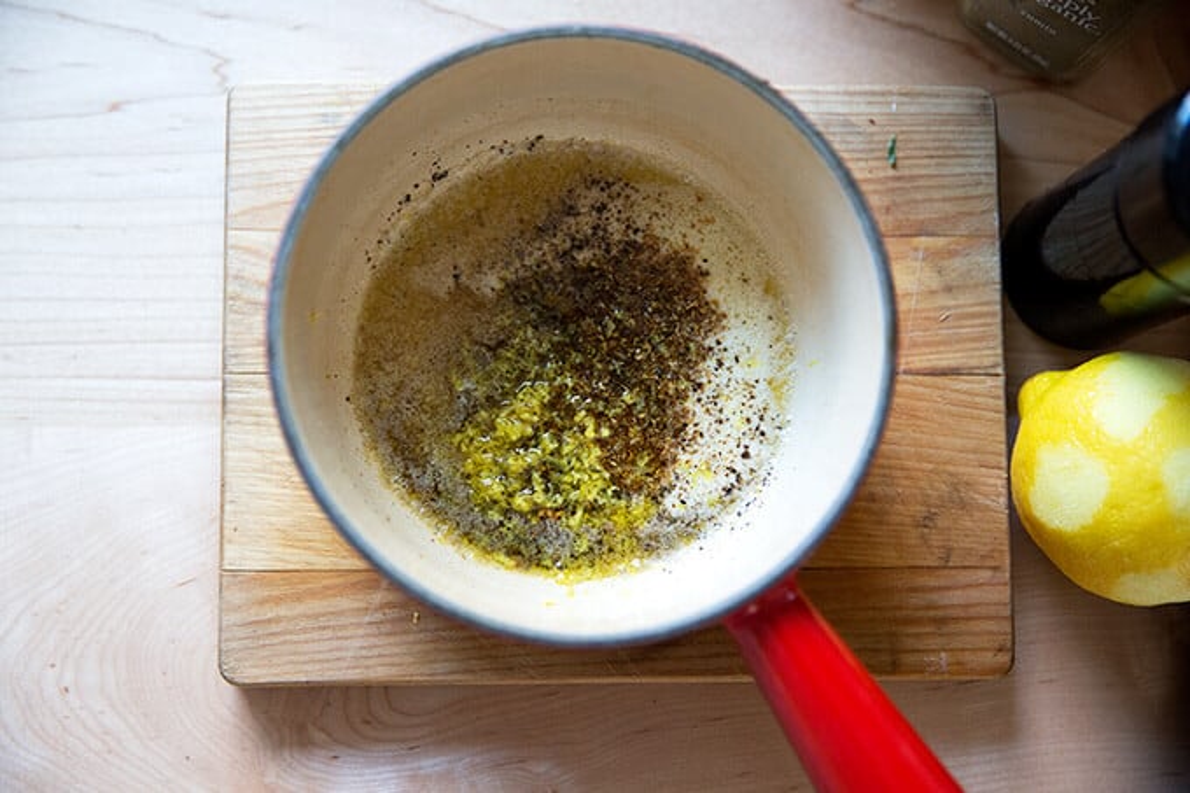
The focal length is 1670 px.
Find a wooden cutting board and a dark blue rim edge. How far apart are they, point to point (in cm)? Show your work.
Wooden cutting board: at (856, 576), depth ≈ 50.0 cm
Dark blue rim edge: at (513, 41), depth ≈ 45.0 cm
Gap in the image plane ≈ 18.0 cm
Depth gap = 50.0 - 45.0 = 5.0 cm
Straight-line distance = sqrt(gap in the image plane^2 + depth gap^2) = sqrt(18.0^2 + 5.0^2) = 18.7 cm
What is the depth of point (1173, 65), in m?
0.537
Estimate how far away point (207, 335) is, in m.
0.528
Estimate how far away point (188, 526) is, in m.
0.527
